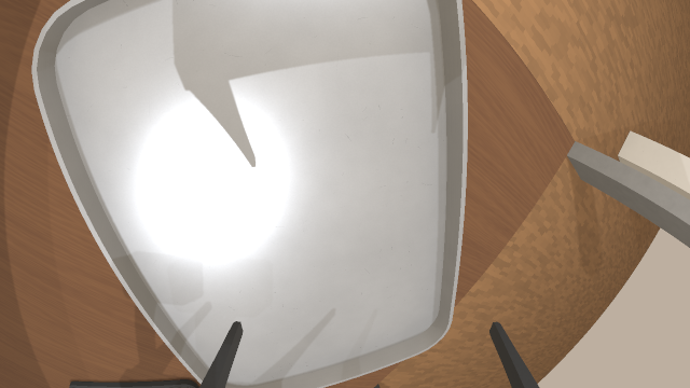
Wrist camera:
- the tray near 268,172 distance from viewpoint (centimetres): 16.9
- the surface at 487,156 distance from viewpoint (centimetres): 21.3
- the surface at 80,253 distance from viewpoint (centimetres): 15.4
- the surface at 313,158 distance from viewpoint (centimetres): 17.3
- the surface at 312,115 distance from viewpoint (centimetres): 16.2
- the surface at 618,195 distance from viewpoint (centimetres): 115.7
